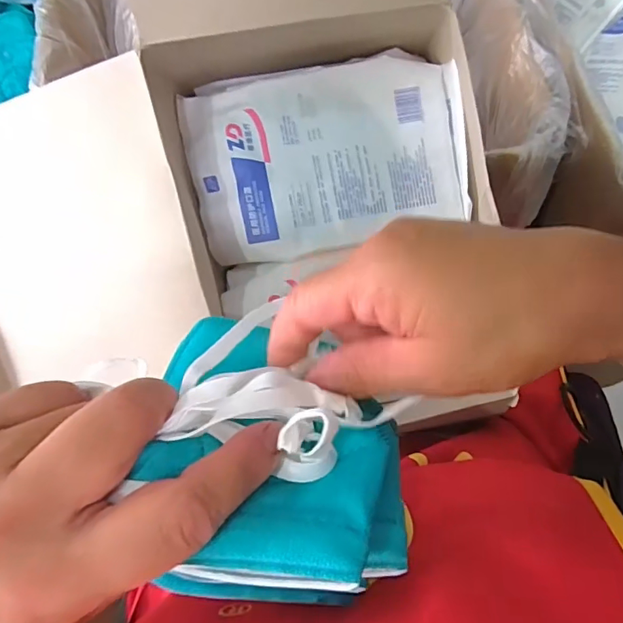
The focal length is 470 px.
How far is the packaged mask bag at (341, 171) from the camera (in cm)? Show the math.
Opposite edges: (189, 173), (464, 123)
True span ~ 20.7 cm
Span in pixels = sqrt((464 - 189)**2 + (173 - 123)**2) = 280 px
Distance = focal length * true span / span in pixels = 470 * 20.7 / 280 = 34.7 cm
